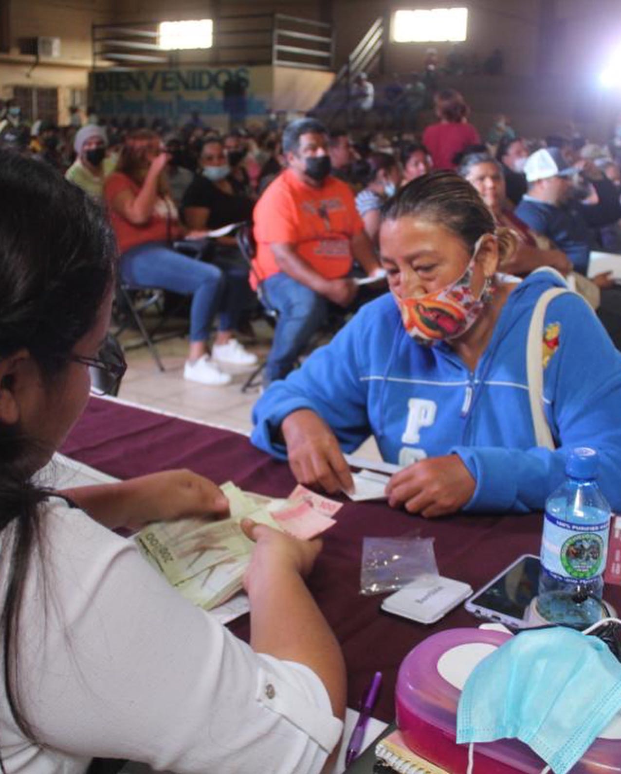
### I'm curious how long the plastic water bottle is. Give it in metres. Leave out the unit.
0.17

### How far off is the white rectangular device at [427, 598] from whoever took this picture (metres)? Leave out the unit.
1.32

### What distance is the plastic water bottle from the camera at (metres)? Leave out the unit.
1.24

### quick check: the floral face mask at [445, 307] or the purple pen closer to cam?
purple pen

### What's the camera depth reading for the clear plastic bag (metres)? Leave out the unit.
1.40

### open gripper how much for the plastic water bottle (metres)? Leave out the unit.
0.06

